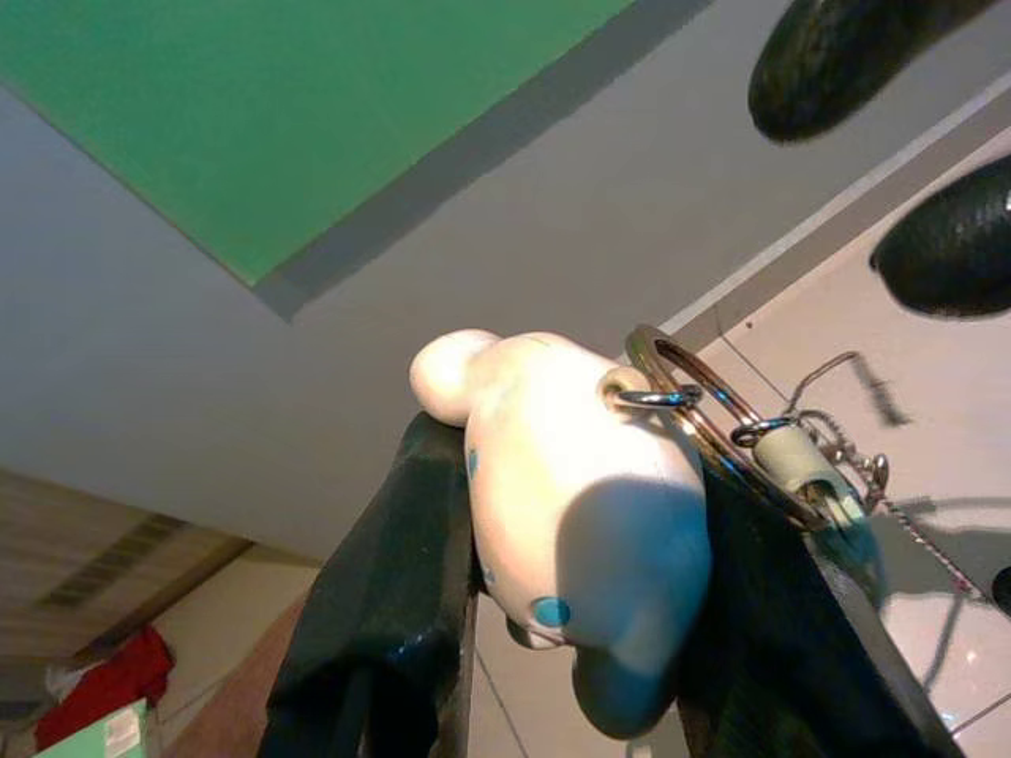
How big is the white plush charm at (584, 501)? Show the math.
Actual span ≈ 4.3 cm
Edge pixels: (522, 335), (663, 711)
Span in pixels = √((663 − 522)² + (711 − 335)²) = 402 px
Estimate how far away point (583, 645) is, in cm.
6.3
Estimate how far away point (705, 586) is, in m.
0.06
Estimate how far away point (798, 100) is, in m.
0.09
